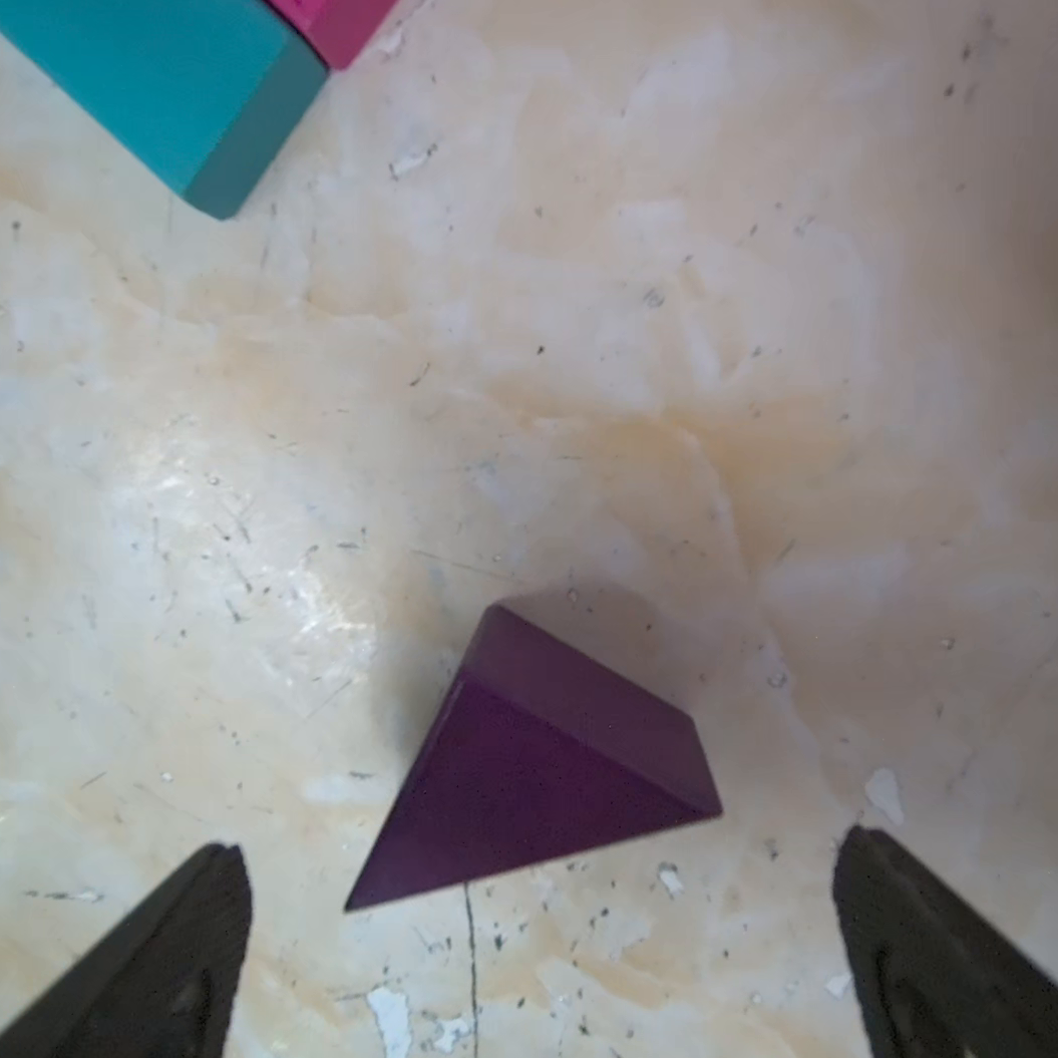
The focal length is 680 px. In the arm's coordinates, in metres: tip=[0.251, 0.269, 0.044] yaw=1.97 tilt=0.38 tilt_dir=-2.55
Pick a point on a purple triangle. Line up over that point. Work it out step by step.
Purple triangle: pixel (559, 761)
Spot straight below the gripper: (544, 861)
Gap right in the picture ≈ 0.002 m
Gap up in the picture ≈ 0.014 m
Picture right, in the arm's axes = (cos(yaw), sin(yaw)) = (cos(1.97), sin(1.97)) = (-0.389, 0.921)
Picture up, in the arm's axes = (-sin(yaw), cos(yaw)) = (-0.921, -0.389)
Move = gap right × picture right + gap up × picture up = 0.002 × (-0.389, 0.921) + 0.014 × (-0.921, -0.389) = (-0.014, -0.004) m
New position = tip + move = (0.251, 0.269) + (-0.014, -0.004) = (0.237, 0.265) m
Length of the move = √((-0.014)² + (-0.004)²) = 0.015 m
Already lined up (within 0.02 m)? 0.015 < 0.02, so yes
